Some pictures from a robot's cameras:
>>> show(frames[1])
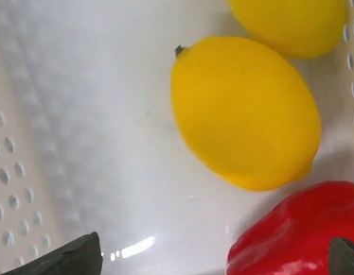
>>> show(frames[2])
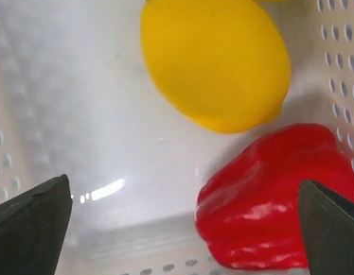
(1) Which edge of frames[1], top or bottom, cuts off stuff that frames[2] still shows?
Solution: bottom
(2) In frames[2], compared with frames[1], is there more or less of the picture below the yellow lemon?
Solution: more
